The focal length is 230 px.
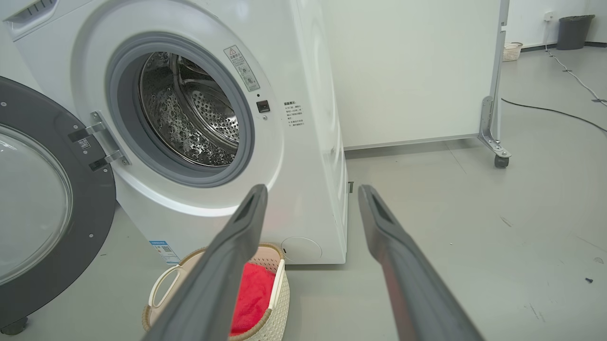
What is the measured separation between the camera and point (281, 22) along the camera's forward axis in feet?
1.12

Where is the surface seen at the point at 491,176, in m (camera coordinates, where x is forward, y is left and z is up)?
(0.798, -0.680, 0.033)

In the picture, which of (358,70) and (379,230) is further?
(358,70)

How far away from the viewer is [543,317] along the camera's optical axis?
1.374 feet

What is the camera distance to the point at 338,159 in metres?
0.68

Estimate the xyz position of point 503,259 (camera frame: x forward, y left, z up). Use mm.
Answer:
(541, -497, -181)

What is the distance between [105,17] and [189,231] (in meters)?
0.48

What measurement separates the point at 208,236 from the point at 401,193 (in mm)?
664

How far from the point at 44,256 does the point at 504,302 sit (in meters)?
0.92

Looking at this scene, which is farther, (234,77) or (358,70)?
(358,70)

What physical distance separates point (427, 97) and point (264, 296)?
2.975ft

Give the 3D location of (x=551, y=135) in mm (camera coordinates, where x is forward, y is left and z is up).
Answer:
(924, -1071, 213)

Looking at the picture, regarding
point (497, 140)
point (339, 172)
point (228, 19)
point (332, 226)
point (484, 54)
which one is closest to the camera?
point (228, 19)

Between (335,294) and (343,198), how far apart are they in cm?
28.8

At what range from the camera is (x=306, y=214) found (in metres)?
0.53

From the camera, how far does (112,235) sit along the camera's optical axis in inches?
40.58

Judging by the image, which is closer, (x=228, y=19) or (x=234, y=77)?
(x=228, y=19)

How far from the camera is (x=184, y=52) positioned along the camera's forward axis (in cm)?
39.4

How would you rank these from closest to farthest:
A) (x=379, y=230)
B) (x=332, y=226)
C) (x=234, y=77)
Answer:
(x=379, y=230)
(x=234, y=77)
(x=332, y=226)

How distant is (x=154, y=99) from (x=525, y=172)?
45.95 inches

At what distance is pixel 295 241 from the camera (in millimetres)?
583

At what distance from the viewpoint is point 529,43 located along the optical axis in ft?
7.45

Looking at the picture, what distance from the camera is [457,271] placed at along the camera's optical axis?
54.8cm
